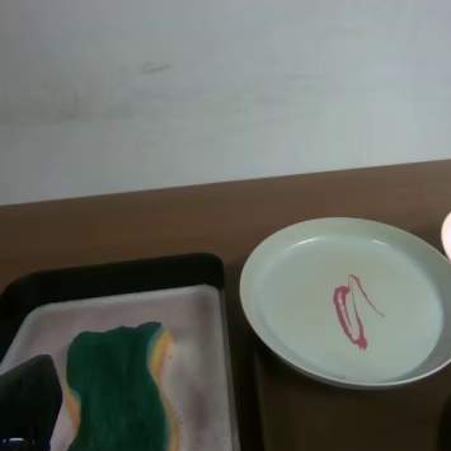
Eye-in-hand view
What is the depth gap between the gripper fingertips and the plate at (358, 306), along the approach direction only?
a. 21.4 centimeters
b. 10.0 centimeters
a
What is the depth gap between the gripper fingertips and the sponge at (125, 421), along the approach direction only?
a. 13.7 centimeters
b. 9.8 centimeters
b
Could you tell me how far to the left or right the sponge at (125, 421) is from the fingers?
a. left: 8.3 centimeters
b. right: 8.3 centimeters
a
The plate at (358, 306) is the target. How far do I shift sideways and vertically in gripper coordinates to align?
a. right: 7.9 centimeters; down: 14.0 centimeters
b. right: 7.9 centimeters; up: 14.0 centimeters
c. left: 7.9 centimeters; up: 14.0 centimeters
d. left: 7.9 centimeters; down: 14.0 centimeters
a
